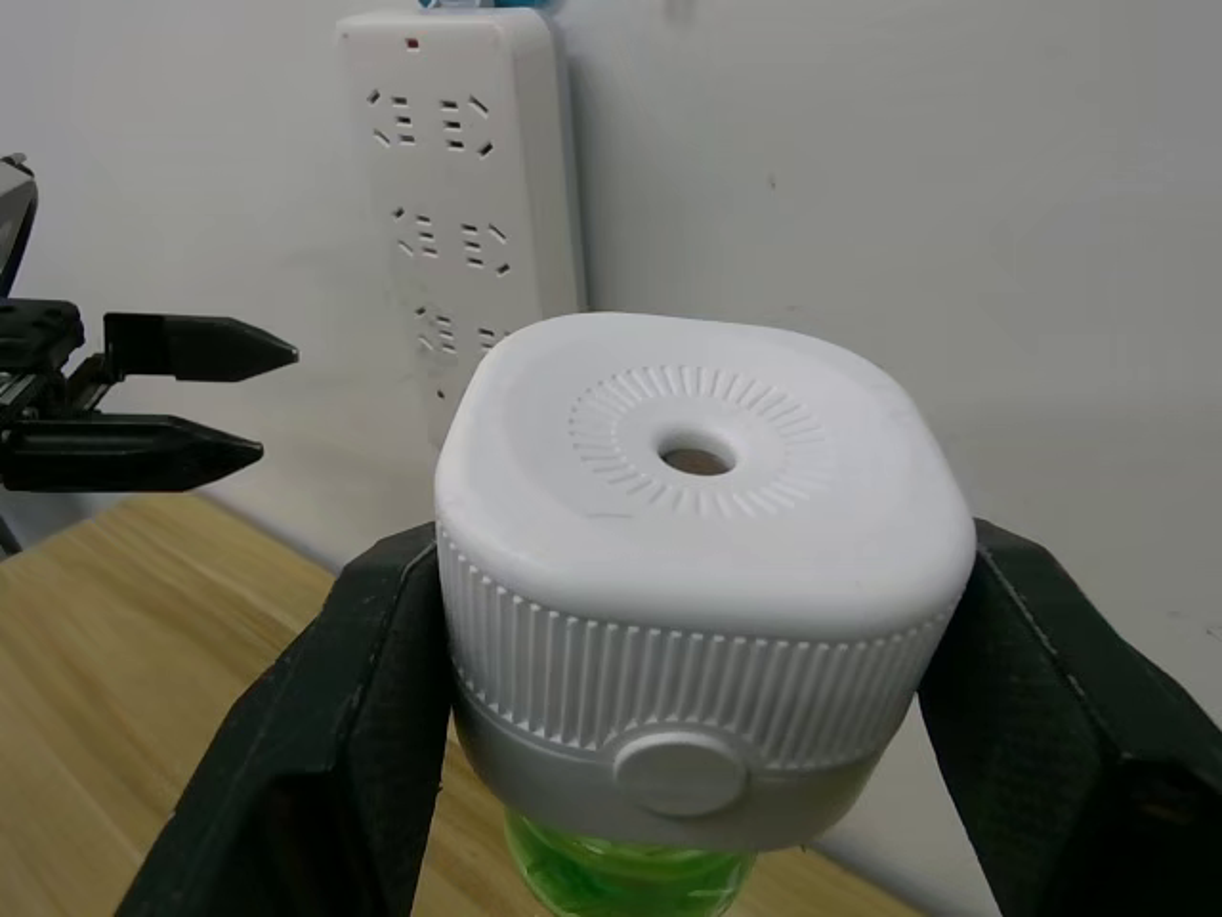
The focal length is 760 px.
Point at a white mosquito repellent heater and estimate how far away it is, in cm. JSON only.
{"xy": [707, 539], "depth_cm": 6.8}
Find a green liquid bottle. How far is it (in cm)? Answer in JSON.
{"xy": [583, 877], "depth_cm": 9.2}
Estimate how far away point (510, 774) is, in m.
0.080
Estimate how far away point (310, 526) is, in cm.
54.3
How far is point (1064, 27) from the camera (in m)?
0.168
